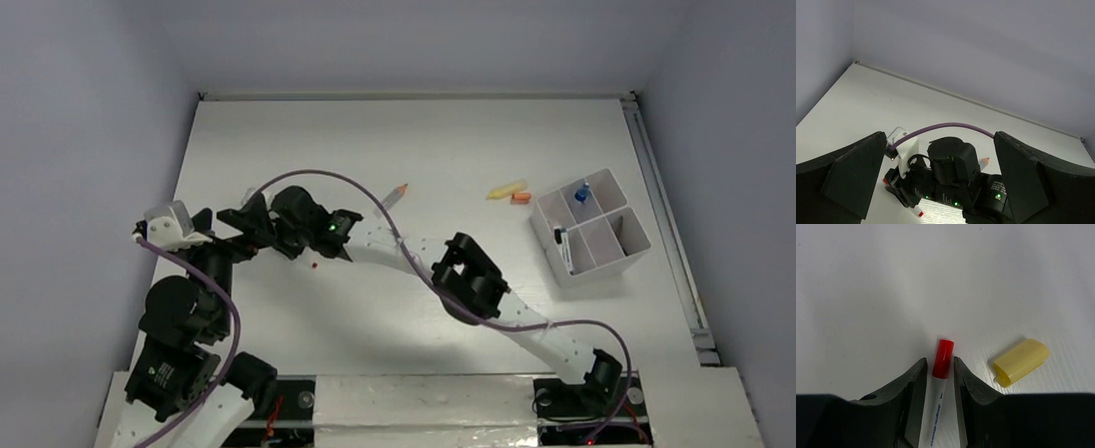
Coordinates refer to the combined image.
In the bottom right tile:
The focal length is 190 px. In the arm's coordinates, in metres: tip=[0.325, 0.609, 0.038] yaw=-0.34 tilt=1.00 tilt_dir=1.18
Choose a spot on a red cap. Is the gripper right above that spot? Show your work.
Red cap: pixel (942, 358)
Spot straight below the gripper: (939, 361)
Error right in the picture ≈ 0.002 m
Error up in the picture ≈ 0.002 m
Picture right, in the arm's axes = (cos(yaw), sin(yaw)) = (cos(-0.34), sin(-0.34)) = (0.943, -0.333)
Picture up, in the arm's axes = (-sin(yaw), cos(yaw)) = (0.333, 0.943)
Move = error right × picture right + error up × picture up = 0.002 × (0.943, -0.333) + 0.002 × (0.333, 0.943) = (0.003, 0.001) m
New position = tip + move = (0.325, 0.609) + (0.003, 0.001) = (0.328, 0.610) m
Length of the move = √(0.003² + 0.001²) = 0.003 m
Lined up (within 0.02 m)? 0.003 < 0.02, so yes
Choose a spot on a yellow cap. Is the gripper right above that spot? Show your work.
Yellow cap: pixel (1021, 362)
Spot straight below the gripper: (939, 361)
Error right in the picture ≈ 0.060 m
Error up in the picture ≈ -0.001 m
Picture right, in the arm's axes = (cos(yaw), sin(yaw)) = (cos(-0.34), sin(-0.34)) = (0.943, -0.333)
Picture up, in the arm's axes = (-sin(yaw), cos(yaw)) = (0.333, 0.943)
Move = error right × picture right + error up × picture up = 0.060 × (0.943, -0.333) + (-0.001) × (0.333, 0.943) = (0.056, -0.021) m
New position = tip + move = (0.325, 0.609) + (0.056, -0.021) = (0.381, 0.588) m
Length of the move = √(0.056² + (-0.021)²) = 0.060 m
Lined up (within 0.02 m)? 0.060 ≥ 0.02, so no
